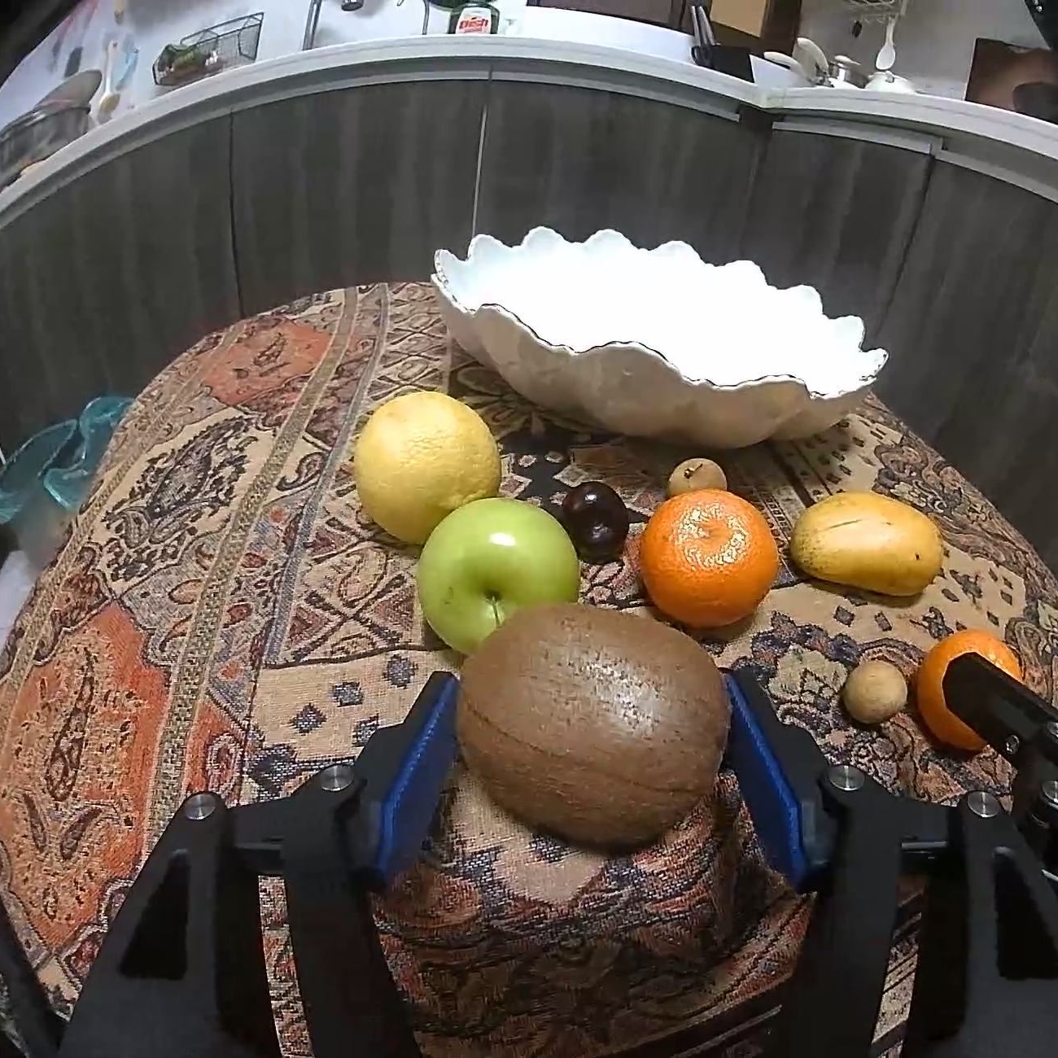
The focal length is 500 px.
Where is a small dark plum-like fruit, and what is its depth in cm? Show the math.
Location: (593, 516)
Edge pixels: (576, 485), (616, 556)
Apparent span = √((616 − 576)² + (556 − 485)²) = 81 px
Physical span ≈ 3.0 cm
Depth = focal length × physical span ÷ apparent span = 500 × 3.0 ÷ 81 = 18.5 cm
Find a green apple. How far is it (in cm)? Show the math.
Location: (498, 556)
Edge pixels: (420, 602), (564, 530)
Apparent span = √((564 − 420)² + (602 − 530)²) = 161 px
Physical span ≈ 4.5 cm
Depth = focal length × physical span ÷ apparent span = 500 × 4.5 ÷ 161 = 14.0 cm
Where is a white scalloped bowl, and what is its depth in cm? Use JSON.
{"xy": [638, 358], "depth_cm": 17.8}
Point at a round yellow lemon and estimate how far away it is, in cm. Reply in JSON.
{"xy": [426, 453], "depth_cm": 15.1}
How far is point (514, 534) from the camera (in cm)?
13.3
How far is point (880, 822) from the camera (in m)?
0.06
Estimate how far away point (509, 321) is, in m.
0.19
